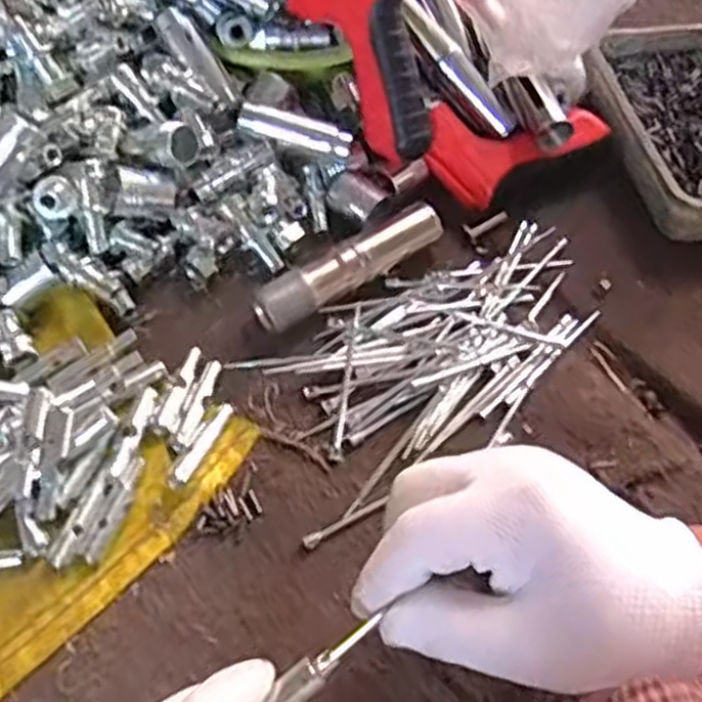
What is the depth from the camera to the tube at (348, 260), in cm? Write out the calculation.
Edge pixels: (256, 318), (436, 213)
True size across the view ≈ 12.3 cm
Apparent size = √((436 − 256)² + (318 − 213)²) = 208 px
Focal length ≈ 810 px
Depth = focal length × true size ÷ apparent size = 810 × 12.3 ÷ 208 = 47.9 cm
